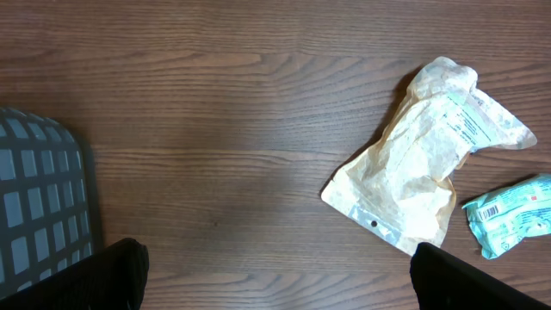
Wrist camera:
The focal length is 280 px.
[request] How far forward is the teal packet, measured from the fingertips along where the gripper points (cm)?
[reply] 20.8 centimeters from the fingertips.
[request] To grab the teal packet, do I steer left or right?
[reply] I'm going with right.
